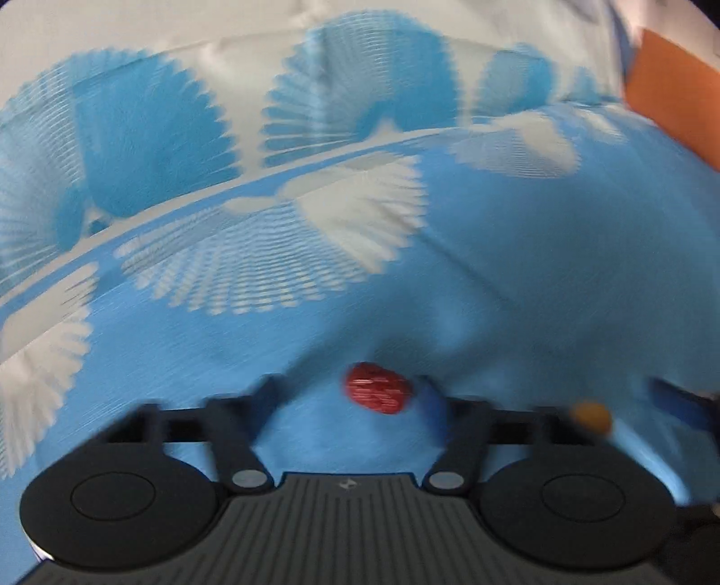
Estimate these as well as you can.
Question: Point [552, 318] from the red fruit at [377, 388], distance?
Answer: around 12.1 centimetres

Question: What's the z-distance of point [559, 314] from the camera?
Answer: around 18.1 centimetres

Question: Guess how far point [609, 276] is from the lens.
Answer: around 20.1 centimetres

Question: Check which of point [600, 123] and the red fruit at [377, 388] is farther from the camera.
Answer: point [600, 123]

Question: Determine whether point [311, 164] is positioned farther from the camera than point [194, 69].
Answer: yes

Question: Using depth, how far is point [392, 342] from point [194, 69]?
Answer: around 24.8 centimetres

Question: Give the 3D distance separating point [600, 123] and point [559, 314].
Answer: around 54.9 centimetres

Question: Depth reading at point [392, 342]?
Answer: around 17.4 centimetres

